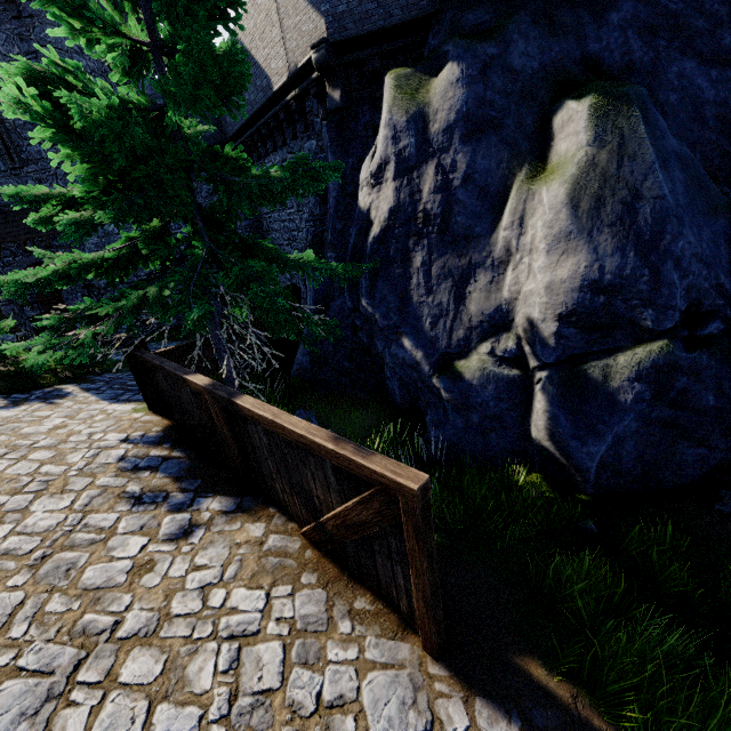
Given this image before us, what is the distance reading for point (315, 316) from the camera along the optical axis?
7617 millimetres

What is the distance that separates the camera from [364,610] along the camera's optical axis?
3494 mm

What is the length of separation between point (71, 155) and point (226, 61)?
2.38 m

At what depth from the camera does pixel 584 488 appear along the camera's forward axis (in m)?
6.04

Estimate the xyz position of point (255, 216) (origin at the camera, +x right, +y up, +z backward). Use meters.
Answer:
(-5.49, 7.42, -18.20)

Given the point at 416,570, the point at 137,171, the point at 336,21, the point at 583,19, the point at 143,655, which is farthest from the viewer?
the point at 336,21

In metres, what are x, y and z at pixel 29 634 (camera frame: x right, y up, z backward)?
(-2.91, -2.32, -3.16)

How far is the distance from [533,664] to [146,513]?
4424 millimetres

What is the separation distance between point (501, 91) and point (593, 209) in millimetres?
3044

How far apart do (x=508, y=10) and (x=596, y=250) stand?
5316 mm

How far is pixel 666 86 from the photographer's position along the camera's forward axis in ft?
22.2

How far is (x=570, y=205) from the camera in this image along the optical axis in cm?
594

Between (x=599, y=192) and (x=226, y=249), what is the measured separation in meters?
6.23

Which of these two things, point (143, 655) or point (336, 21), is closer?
point (143, 655)

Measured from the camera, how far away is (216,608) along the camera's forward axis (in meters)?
3.42

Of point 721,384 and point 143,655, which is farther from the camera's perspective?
point 721,384

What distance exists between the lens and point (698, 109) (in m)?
6.74

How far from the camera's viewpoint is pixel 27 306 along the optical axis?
19031 millimetres

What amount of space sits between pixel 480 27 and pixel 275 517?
9.59m

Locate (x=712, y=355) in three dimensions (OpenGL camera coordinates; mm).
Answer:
(5324, 149, -5613)

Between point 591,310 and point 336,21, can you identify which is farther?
point 336,21

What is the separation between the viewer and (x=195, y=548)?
4.00 metres

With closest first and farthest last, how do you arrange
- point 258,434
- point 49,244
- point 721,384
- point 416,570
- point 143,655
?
point 416,570 < point 143,655 < point 258,434 < point 721,384 < point 49,244
